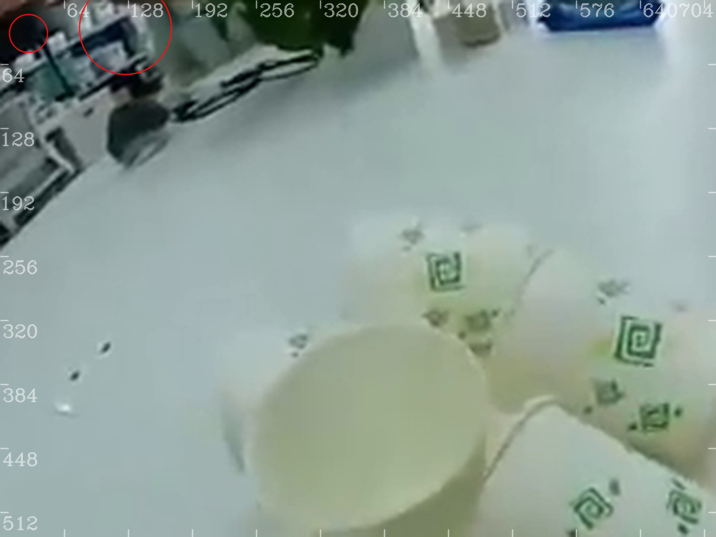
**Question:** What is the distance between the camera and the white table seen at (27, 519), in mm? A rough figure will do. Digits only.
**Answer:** 293

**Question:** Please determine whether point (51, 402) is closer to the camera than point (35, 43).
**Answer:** yes

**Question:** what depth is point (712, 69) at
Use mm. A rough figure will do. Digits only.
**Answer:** 486

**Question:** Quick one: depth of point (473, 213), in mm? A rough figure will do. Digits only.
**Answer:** 379

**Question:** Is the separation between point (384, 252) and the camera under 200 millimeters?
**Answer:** no

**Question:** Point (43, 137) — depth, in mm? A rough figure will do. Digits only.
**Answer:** 2565

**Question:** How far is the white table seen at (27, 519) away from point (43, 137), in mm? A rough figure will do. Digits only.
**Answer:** 2838

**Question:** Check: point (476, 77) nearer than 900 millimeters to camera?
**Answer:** yes

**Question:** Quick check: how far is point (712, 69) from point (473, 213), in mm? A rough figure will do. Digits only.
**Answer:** 365

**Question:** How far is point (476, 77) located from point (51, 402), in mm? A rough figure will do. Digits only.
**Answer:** 550

